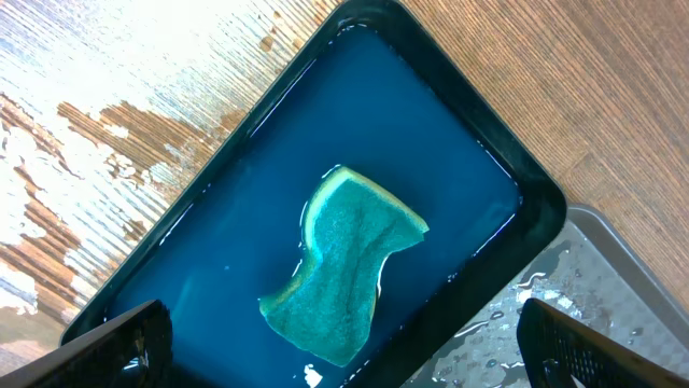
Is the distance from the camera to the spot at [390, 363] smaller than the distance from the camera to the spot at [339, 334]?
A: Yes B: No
B
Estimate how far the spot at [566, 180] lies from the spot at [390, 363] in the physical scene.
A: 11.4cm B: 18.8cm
B
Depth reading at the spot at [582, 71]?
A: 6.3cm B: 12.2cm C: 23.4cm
C
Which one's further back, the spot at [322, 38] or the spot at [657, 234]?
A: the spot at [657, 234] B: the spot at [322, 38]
A
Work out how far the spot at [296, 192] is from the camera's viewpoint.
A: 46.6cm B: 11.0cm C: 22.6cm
C
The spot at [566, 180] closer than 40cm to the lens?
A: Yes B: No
A
